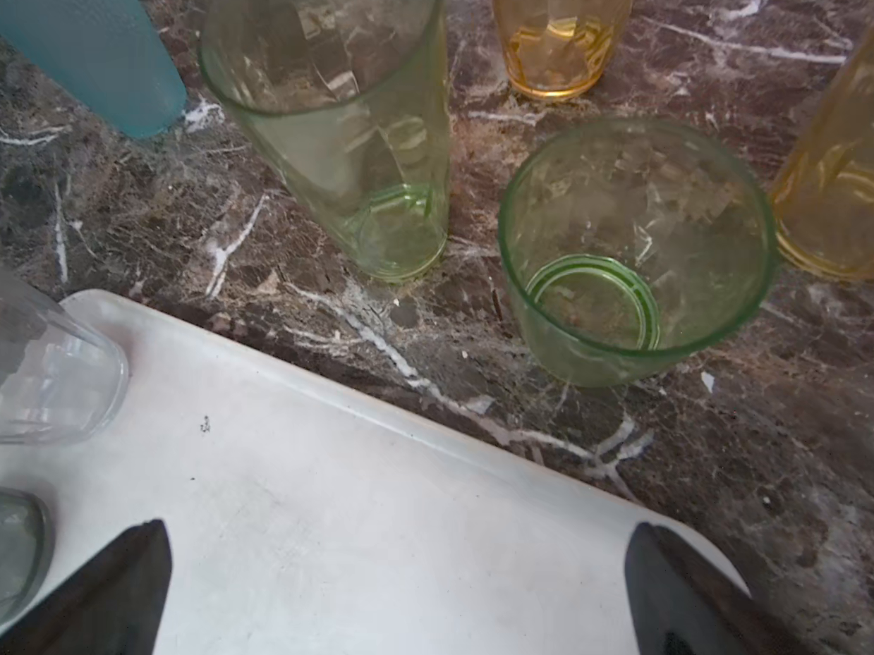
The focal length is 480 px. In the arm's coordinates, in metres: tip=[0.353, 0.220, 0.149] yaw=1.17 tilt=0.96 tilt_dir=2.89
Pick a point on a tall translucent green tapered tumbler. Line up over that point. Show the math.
Tall translucent green tapered tumbler: pixel (373, 109)
Spot straight below the gripper: (455, 548)
Error right in the image ~ -0.009 m
Error up in the image ~ 0.113 m
Image right, in the arm's axes = (cos(yaw), sin(yaw)) = (cos(1.17), sin(1.17)) = (0.390, 0.921)
Image up, in the arm's axes = (-sin(yaw), cos(yaw)) = (-0.921, 0.390)
Move = error right * image right + error up * image up = -0.009 * (0.390, 0.921) + 0.113 * (-0.921, 0.390) = (-0.108, 0.036) m
Goal = tip + move = (0.353, 0.220) + (-0.108, 0.036) = (0.245, 0.256) m
Length of the move = sqrt((-0.108)**2 + 0.036**2) = 0.114 m
Lined up before moving (within 0.02 m)? 0.114 >= 0.02, so no
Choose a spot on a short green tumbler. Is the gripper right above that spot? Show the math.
Short green tumbler: pixel (688, 250)
Spot straight below the gripper: (455, 548)
Error right in the image ~ 0.102 m
Error up in the image ~ 0.100 m
Image right, in the arm's axes = (cos(yaw), sin(yaw)) = (cos(1.17), sin(1.17)) = (0.390, 0.921)
Image up, in the arm's axes = (-sin(yaw), cos(yaw)) = (-0.921, 0.390)
Move = error right * image right + error up * image up = 0.102 * (0.390, 0.921) + 0.100 * (-0.921, 0.390) = (-0.052, 0.133) m
Goal = tip + move = (0.353, 0.220) + (-0.052, 0.133) = (0.301, 0.353) m
Length of the move = sqrt((-0.052)**2 + 0.133**2) = 0.143 m
Lined up (within 0.02 m)? 0.143 >= 0.02, so no
